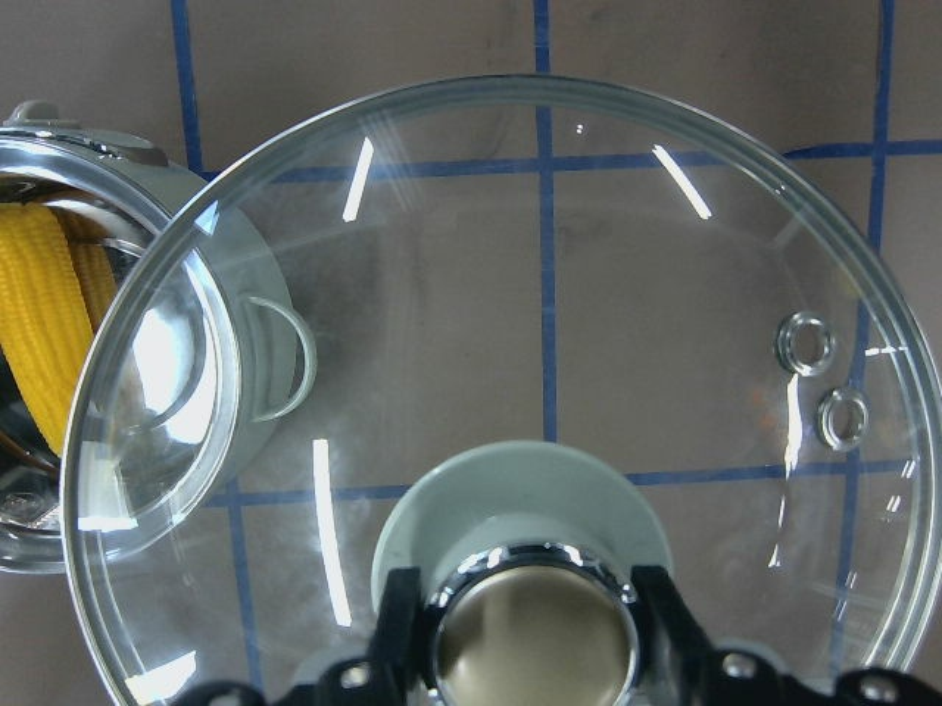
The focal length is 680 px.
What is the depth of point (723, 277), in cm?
46.8
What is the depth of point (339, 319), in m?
0.438
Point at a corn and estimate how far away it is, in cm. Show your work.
Position in the image: (44, 316)
Endpoints: (46, 208), (46, 440)
Apparent span = 440 − 208 = 232 px
Actual span ≈ 14.0 cm
Distance = focal length × actual span ÷ apparent span = 680 × 14.0 ÷ 232 = 41.0 cm
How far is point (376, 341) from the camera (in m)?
0.472
